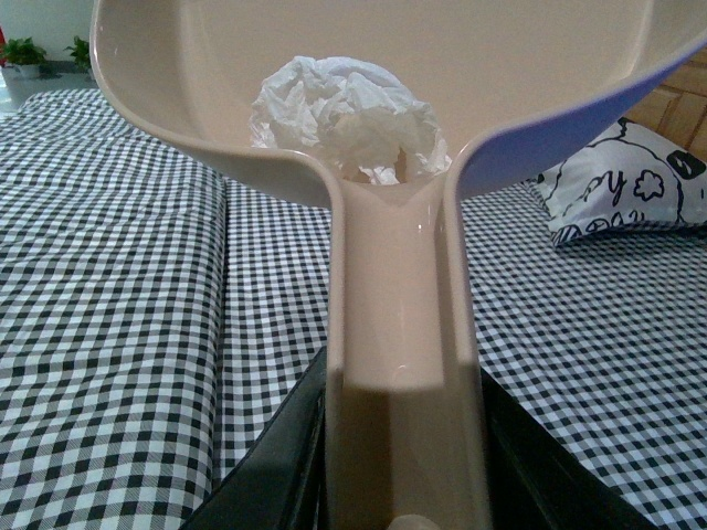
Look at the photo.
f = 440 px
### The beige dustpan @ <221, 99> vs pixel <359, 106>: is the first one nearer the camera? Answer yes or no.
no

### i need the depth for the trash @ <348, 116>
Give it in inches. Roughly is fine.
5 in

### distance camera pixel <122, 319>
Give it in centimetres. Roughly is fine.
51 cm

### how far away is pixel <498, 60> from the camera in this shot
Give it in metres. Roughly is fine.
0.18 m

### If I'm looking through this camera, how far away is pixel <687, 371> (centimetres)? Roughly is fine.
60 cm

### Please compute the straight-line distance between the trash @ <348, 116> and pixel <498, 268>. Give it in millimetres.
707 mm

